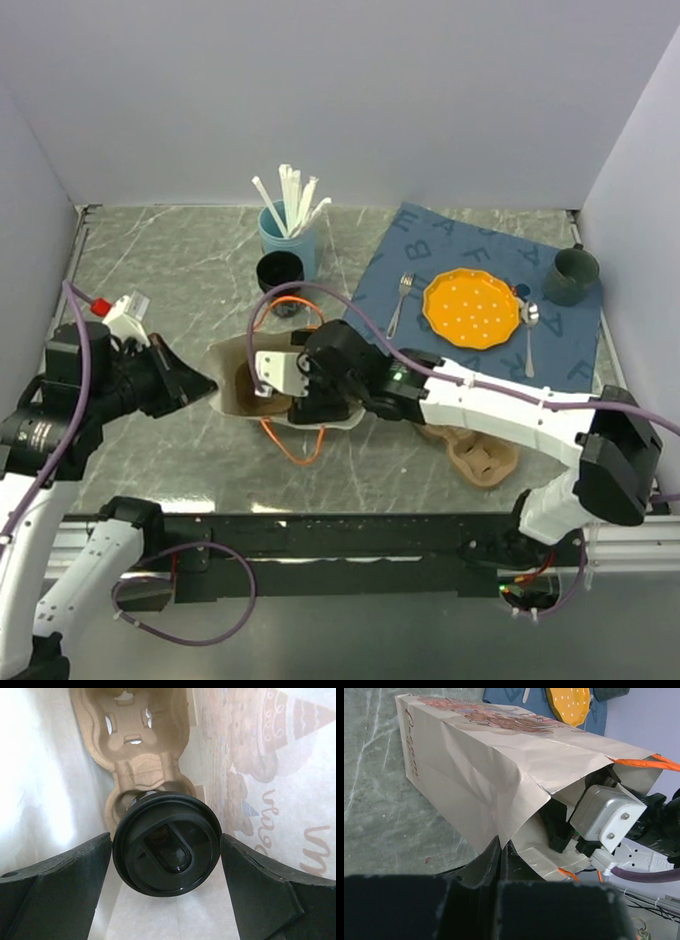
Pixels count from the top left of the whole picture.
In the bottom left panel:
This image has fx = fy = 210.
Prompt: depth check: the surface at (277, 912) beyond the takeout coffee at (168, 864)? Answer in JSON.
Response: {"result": false}

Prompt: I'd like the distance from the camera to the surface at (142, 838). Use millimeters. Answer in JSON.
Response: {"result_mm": 132}

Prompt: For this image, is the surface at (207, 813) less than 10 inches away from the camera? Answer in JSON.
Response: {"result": true}

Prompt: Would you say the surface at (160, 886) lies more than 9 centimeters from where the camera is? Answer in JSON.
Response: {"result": true}

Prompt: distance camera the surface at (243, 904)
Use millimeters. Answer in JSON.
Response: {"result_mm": 101}

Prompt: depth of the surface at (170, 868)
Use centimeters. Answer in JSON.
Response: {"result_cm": 15.0}

